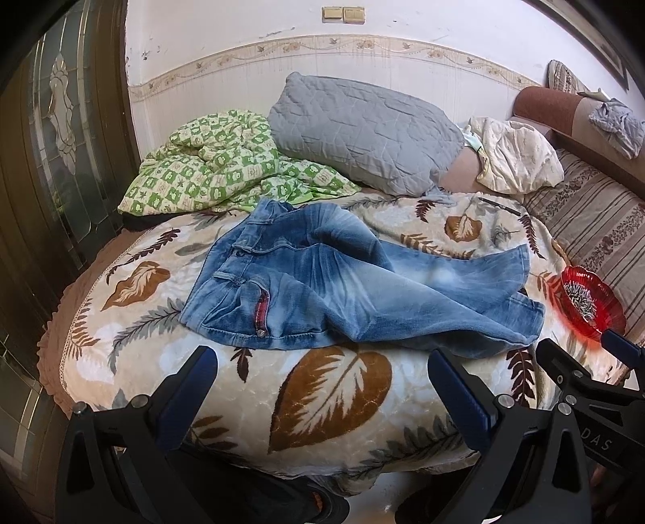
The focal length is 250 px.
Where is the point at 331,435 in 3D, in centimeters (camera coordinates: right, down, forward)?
(1.1, 16.3, 21.8)

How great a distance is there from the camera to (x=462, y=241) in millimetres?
474

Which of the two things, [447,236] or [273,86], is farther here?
[273,86]

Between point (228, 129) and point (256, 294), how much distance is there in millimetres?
625

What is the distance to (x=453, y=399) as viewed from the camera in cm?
8.3

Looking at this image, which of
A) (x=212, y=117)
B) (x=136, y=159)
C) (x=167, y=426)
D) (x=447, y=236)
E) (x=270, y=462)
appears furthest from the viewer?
(x=136, y=159)

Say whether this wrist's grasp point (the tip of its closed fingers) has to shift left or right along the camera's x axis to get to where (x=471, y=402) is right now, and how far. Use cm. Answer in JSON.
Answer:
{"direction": "right", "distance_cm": 5.4}

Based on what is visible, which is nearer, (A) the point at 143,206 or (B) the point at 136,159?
(A) the point at 143,206

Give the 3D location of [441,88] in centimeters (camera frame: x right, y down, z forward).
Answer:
(50.7, -80.0, 72.4)

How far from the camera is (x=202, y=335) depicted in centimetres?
29.7

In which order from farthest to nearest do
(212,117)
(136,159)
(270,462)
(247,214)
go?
(136,159), (212,117), (247,214), (270,462)

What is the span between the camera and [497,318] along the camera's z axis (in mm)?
297

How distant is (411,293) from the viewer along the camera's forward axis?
0.887 feet

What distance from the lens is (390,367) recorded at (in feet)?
0.866

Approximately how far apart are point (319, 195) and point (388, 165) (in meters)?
0.201

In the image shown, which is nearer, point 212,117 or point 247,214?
point 247,214

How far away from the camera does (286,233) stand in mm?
432

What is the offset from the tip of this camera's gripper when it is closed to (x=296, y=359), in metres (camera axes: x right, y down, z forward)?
(-0.028, 0.061, 0.146)

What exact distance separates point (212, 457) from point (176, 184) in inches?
24.97

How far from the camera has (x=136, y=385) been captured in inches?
9.33

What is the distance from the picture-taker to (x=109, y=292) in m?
0.357

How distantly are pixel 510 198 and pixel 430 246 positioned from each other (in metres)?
0.548

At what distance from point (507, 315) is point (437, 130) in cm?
58.6

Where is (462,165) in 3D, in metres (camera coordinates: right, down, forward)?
(0.480, -0.381, 0.679)

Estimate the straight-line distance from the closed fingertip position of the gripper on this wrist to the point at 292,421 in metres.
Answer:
0.154

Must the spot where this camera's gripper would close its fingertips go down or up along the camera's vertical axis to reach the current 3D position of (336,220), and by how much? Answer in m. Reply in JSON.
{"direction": "up", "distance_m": 0.127}

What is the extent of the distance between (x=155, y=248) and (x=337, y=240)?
0.425 meters
